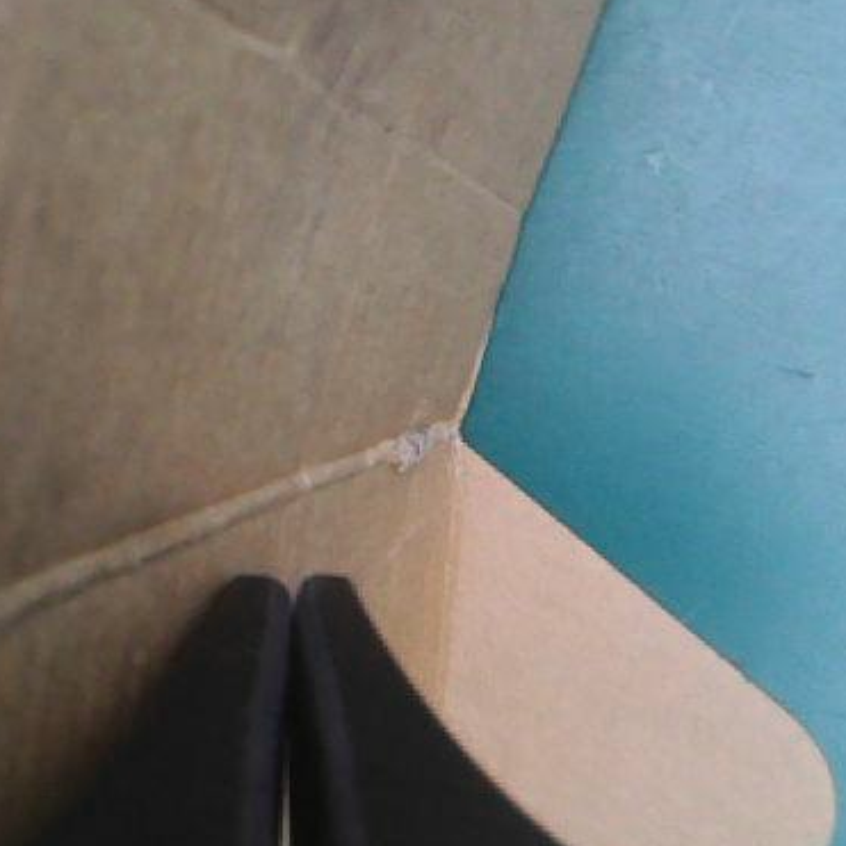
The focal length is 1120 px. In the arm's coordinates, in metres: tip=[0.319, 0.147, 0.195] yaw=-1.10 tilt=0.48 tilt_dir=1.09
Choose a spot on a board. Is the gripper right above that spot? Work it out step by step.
Board: at (142, 327)
Where the gripper would land: (414, 556)
Error right in the picture: about -0.003 m
Error up in the picture: about 0.034 m
Picture right, in the arm's axes = (cos(yaw), sin(yaw)) = (cos(-1.10), sin(-1.10)) = (0.454, -0.891)
Picture up, in the arm's axes = (-sin(yaw), cos(yaw)) = (0.891, 0.454)
Move = error right * picture right + error up * picture up = -0.003 * (0.454, -0.891) + 0.034 * (0.891, 0.454) = (0.029, 0.018) m
Target = tip + move = (0.319, 0.147) + (0.029, 0.018) = (0.348, 0.165) m
Length of the move = sqrt(0.029^2 + 0.018^2) = 0.034 m
Lined up (within 0.02 m)? 0.034 >= 0.02, so no
